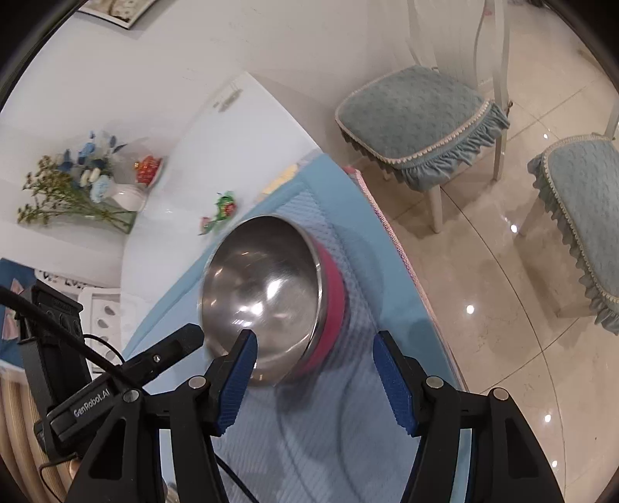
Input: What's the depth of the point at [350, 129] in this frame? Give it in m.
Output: Maybe 0.637 m.
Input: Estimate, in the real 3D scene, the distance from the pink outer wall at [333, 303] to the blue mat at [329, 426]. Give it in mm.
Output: Estimated: 104 mm.
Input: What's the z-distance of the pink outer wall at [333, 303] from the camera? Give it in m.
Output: About 0.129 m from the camera.
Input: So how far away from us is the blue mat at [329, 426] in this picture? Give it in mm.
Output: That's 145 mm.
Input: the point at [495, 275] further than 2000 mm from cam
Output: no
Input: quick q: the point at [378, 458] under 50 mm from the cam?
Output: no
